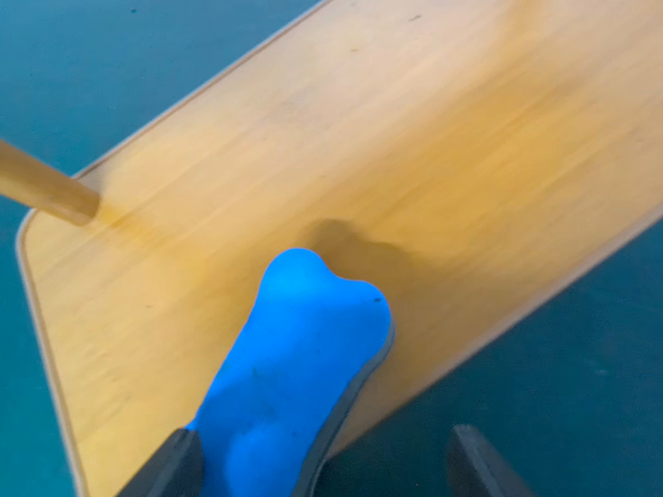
Q1. Which way, and how far, should the hand shift sideways to be centered on the blue eraser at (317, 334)?
A1. 0.3 centimetres left

Q2. How much reach is still needed along the approach axis to get level with the blue eraser?
A2. 1.7 centimetres

